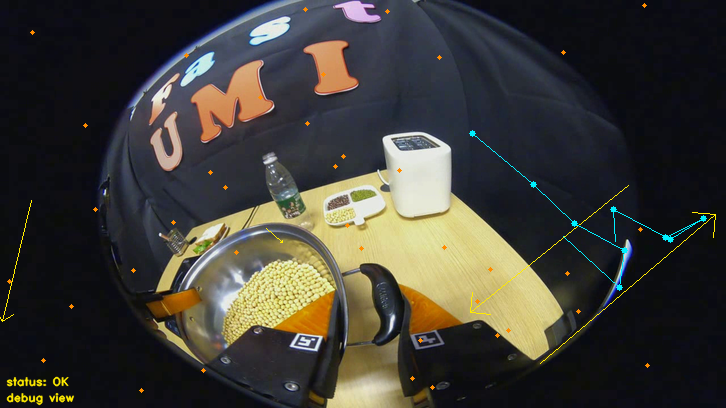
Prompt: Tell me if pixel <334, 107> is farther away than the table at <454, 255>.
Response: yes

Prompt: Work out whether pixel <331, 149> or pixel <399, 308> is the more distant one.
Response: The farther one is pixel <331, 149>.

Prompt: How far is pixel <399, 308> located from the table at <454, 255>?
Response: Roughly 231 mm.

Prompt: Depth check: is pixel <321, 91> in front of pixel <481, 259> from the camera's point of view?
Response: no

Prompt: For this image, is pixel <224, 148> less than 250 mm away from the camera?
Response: no

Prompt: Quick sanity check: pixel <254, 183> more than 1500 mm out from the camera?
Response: no

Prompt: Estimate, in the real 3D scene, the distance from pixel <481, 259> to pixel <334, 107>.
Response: Approximately 673 mm.

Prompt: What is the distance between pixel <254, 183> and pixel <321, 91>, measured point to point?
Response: That's roughly 480 mm.

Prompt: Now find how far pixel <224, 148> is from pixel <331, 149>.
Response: Roughly 443 mm in a straight line.

